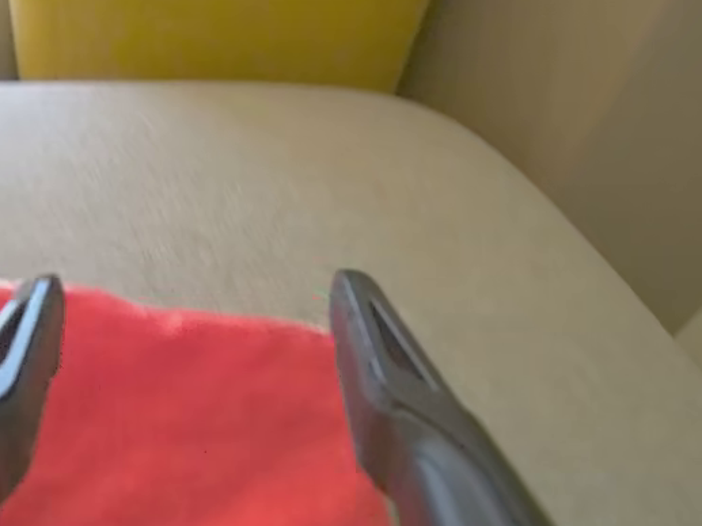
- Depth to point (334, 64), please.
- ~49.9 cm.
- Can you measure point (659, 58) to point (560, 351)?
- ~18.9 cm.
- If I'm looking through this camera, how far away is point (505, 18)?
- ~49.0 cm.
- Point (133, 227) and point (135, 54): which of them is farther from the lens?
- Point (135, 54).
